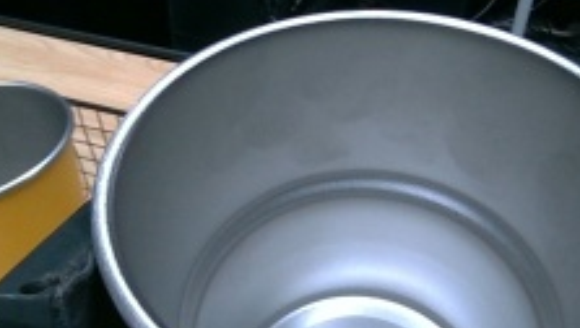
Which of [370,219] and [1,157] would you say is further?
[1,157]

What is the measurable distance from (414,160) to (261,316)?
0.144 ft

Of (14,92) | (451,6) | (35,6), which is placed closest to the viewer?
(14,92)

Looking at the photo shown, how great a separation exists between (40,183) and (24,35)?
39.3cm

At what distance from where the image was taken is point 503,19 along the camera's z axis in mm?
1843

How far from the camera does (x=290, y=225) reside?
11.0cm

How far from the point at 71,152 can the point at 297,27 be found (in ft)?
0.576

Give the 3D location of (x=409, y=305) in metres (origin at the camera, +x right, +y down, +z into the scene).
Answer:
(0.025, 0.030, 0.117)

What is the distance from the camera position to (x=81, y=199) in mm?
259

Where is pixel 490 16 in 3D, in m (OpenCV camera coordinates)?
(0.660, -0.482, 1.852)

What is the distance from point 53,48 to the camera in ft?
1.757

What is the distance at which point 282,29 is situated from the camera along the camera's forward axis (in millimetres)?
91

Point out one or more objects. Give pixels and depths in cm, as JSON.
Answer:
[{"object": "plain steel cup", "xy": [386, 240], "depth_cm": 11.5}]

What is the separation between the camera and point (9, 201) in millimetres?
211

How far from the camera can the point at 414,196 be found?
109mm

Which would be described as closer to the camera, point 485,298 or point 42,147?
point 485,298

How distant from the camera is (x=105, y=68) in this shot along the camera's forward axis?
0.501 metres

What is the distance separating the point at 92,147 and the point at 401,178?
0.348 meters
